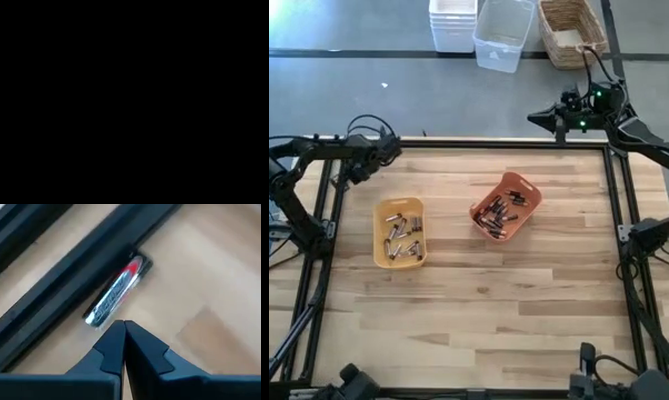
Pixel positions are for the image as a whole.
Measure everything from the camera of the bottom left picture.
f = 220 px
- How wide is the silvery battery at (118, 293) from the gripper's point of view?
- Roughly 0.012 m.
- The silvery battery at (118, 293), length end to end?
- 0.050 m.
